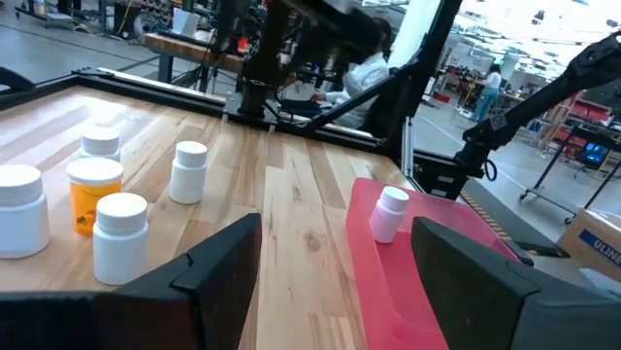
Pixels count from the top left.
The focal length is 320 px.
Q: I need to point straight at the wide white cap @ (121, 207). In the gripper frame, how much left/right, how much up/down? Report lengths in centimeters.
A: 16.4 to the left, 5.3 down
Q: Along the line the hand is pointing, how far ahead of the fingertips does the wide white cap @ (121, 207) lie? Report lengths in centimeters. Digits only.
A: 13.1
